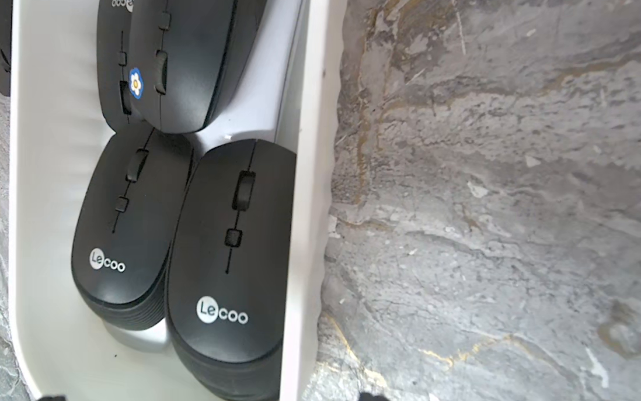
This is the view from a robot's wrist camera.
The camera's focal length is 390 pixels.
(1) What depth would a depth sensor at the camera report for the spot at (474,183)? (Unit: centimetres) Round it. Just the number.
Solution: 18
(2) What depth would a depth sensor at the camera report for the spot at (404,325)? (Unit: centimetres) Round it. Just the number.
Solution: 19
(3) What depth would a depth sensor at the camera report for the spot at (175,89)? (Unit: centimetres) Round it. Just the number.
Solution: 15
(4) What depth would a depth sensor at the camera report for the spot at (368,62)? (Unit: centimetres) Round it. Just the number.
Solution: 18
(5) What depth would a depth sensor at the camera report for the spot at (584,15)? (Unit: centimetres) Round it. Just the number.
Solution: 16
